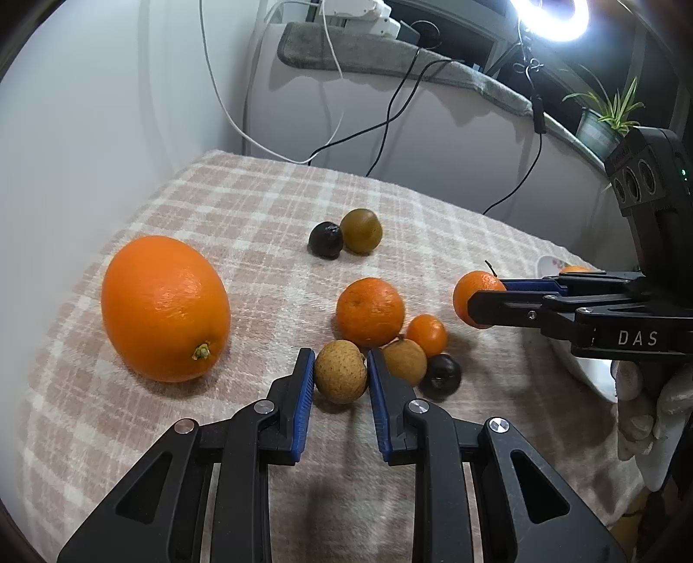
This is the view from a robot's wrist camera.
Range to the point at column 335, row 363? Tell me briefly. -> Looking through the camera, the point at column 335, row 363 is about 10.9 centimeters away.
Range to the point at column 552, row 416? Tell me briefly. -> Looking through the camera, the point at column 552, row 416 is about 13.7 centimeters away.
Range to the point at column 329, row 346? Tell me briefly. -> Looking through the camera, the point at column 329, row 346 is about 11.8 centimeters away.
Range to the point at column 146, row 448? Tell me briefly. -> Looking through the camera, the point at column 146, row 448 is about 8.3 centimeters away.
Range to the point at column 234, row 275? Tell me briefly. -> Looking through the camera, the point at column 234, row 275 is about 16.7 centimeters away.
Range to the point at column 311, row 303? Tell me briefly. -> Looking through the camera, the point at column 311, row 303 is about 16.6 centimeters away.
